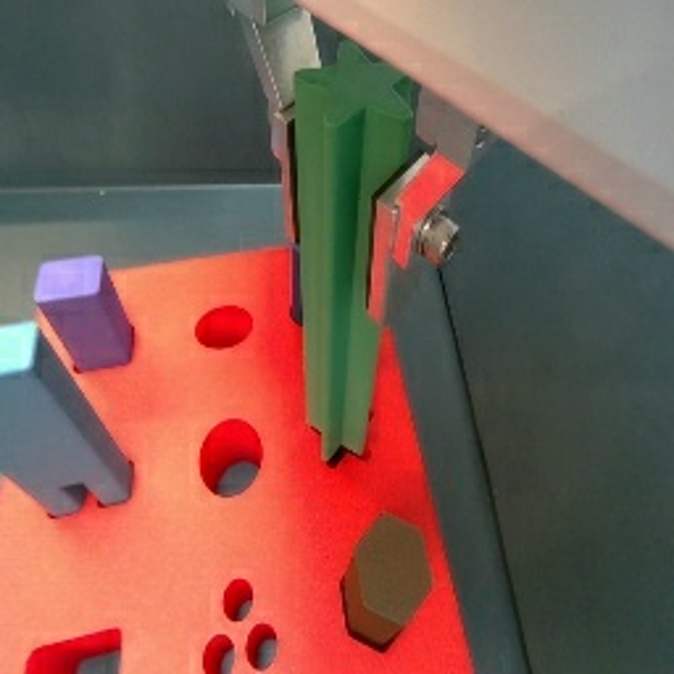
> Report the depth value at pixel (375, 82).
It's 12.4 centimeters away.
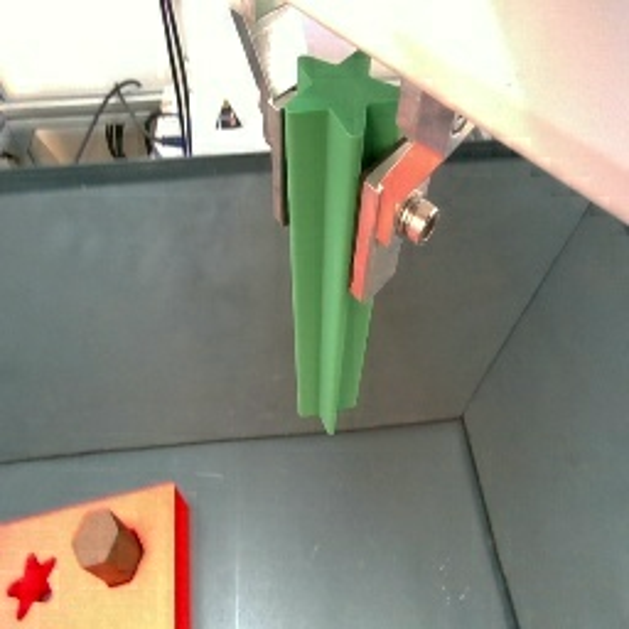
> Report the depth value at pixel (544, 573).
It's 33.2 centimeters away.
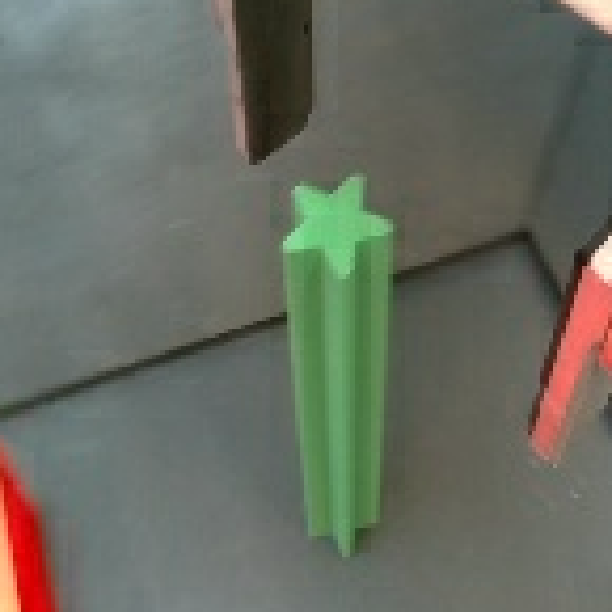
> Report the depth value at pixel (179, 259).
It's 37.1 centimeters away.
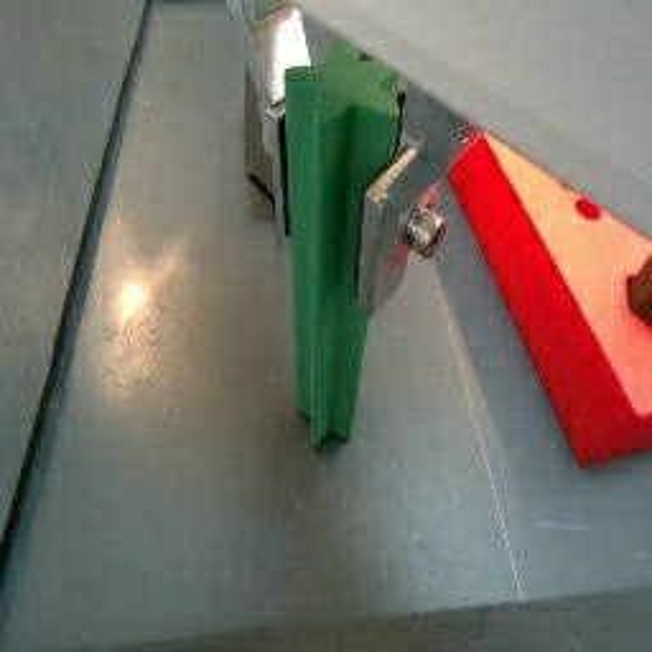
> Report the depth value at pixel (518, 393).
It's 23.9 centimeters away.
